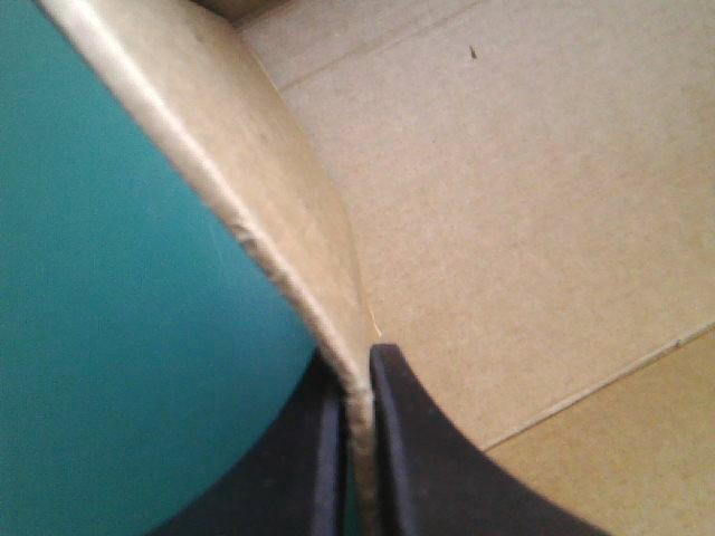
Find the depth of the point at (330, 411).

0.088 m

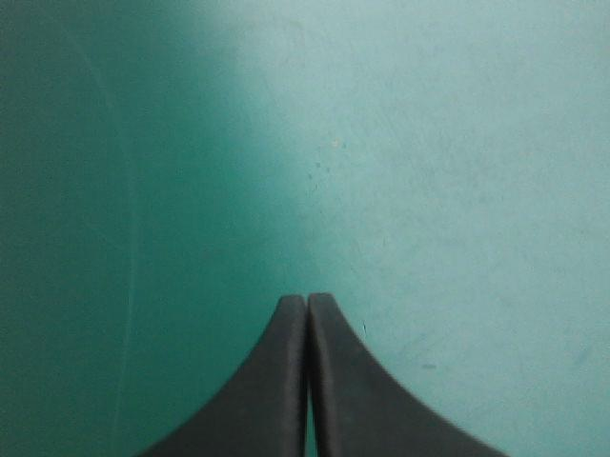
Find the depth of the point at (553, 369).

0.310 m

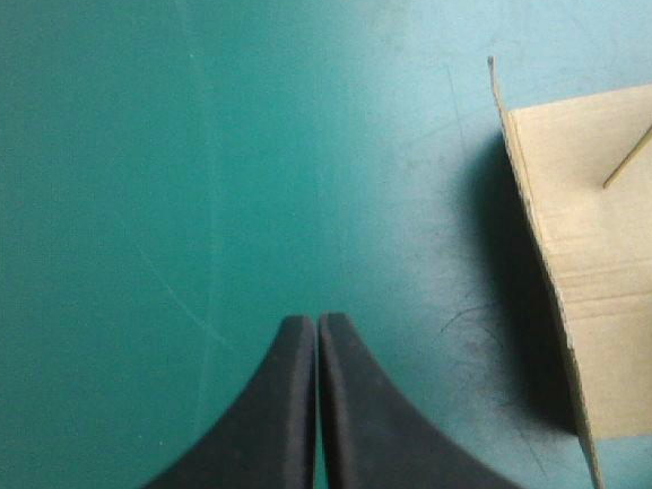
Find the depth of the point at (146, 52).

0.349 m

